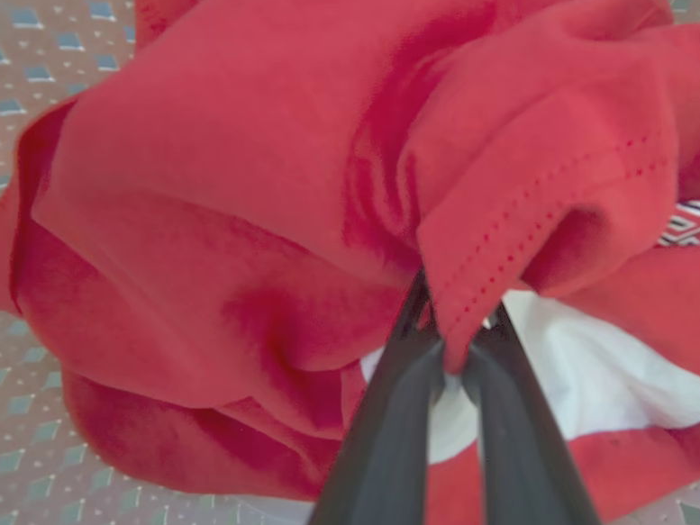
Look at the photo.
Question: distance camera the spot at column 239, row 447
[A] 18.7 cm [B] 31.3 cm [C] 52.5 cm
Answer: A

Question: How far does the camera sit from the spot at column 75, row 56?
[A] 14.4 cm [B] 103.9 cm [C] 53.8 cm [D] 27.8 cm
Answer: A

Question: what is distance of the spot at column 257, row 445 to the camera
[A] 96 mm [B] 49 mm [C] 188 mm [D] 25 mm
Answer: C

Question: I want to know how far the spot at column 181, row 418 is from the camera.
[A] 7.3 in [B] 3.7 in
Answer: A

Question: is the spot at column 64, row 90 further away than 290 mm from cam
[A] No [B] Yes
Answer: A

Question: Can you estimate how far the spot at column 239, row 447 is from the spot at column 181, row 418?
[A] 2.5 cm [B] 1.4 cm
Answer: A

